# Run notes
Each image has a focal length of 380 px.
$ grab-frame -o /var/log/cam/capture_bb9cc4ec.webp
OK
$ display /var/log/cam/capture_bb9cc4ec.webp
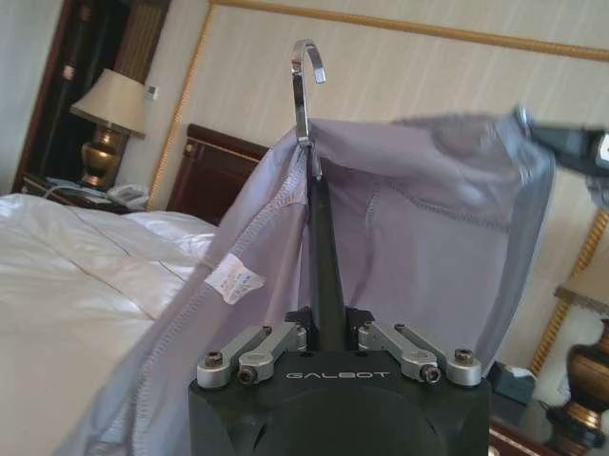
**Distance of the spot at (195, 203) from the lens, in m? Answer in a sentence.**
The estimated depth of the spot at (195, 203) from the camera is 2.25m.

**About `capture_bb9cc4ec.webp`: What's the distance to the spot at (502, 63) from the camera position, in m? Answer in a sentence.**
From where the picture was taken, the spot at (502, 63) is about 1.67m away.

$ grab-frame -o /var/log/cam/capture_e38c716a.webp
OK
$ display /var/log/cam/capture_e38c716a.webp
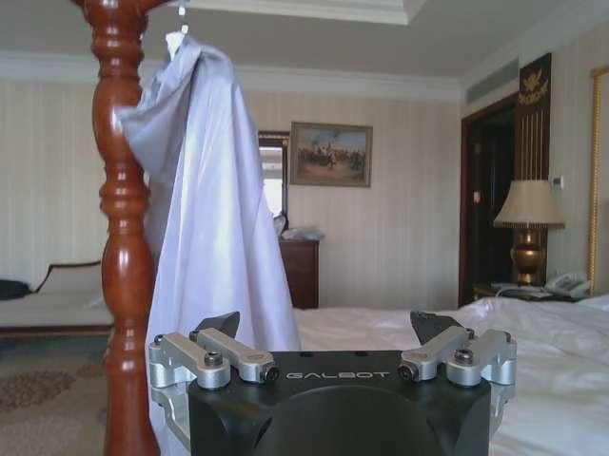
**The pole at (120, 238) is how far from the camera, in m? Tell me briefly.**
The camera is separated from the pole at (120, 238) by 0.56m.

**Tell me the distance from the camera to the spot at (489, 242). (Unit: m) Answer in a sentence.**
The z-distance from the camera to the spot at (489, 242) is 3.81m.

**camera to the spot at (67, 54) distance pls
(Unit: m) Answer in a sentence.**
The camera sees the spot at (67, 54) at a depth of 3.29m.

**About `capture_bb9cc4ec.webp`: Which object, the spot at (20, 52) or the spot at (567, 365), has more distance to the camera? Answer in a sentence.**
Between the spot at (20, 52) and the spot at (567, 365), the one lying at greater depth is the spot at (20, 52).

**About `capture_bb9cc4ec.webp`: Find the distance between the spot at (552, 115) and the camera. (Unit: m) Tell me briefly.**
From the lens, the spot at (552, 115) is about 1.58m away.

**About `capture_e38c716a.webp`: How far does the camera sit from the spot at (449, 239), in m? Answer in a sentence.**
Relative to the camera, the spot at (449, 239) sits at a depth of 3.92m.

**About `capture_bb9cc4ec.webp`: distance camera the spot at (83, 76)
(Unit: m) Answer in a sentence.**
Along the camera's viewing axis, the spot at (83, 76) is 3.19m out.

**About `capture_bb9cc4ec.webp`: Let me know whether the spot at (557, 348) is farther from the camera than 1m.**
yes

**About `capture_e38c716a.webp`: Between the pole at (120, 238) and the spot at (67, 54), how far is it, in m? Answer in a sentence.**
The distance of the spot at (67, 54) from the pole at (120, 238) is about 3.67m.

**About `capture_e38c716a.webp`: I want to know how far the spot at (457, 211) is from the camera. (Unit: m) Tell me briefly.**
The depth of the spot at (457, 211) is 3.92m.

